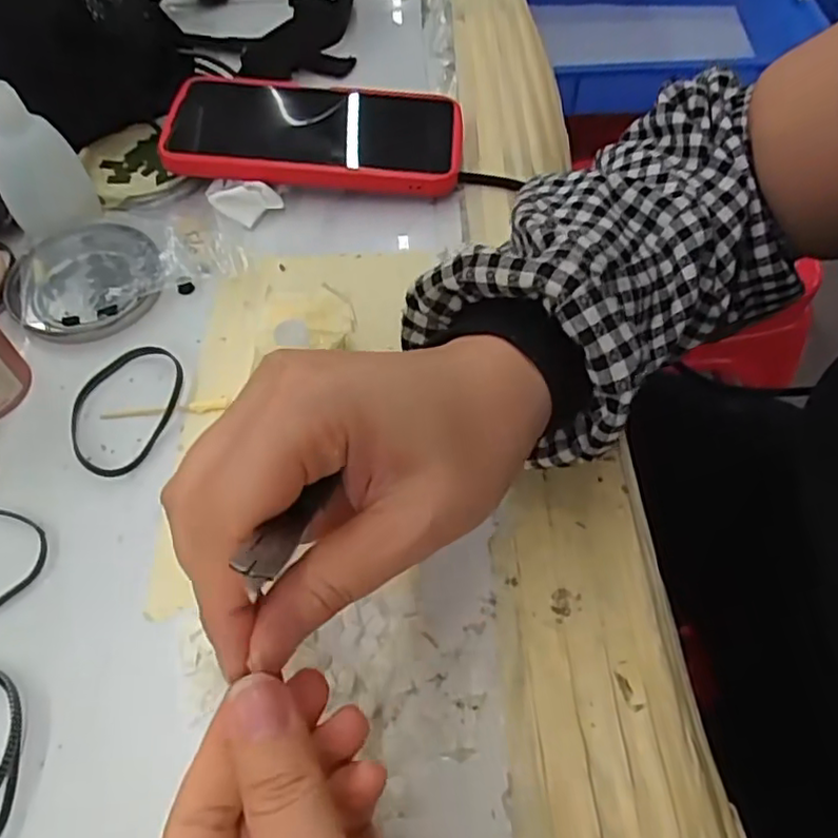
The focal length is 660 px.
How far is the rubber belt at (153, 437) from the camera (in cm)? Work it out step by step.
Opposite edges: (163, 348), (86, 470)
Real size across the view ≈ 6.7 cm
Apparent size = √((163 − 86)² + (470 − 348)²) = 144 px
Depth = focal length × real size ÷ apparent size = 660 × 6.7 ÷ 144 = 30.7 cm
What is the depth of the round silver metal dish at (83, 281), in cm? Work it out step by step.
Opposite edges: (6, 282), (163, 281)
Real size across the view ≈ 8.2 cm
Apparent size = √((163 − 6)² + (282 − 281)²) = 157 px
Depth = focal length × real size ÷ apparent size = 660 × 8.2 ÷ 157 = 34.5 cm
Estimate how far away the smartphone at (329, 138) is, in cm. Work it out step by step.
Opposite edges: (162, 125), (462, 149)
Real size across the view ≈ 17.5 cm
Apparent size = √((462 − 162)² + (149 − 125)²) = 301 px
Depth = focal length × real size ÷ apparent size = 660 × 17.5 ÷ 301 = 38.4 cm
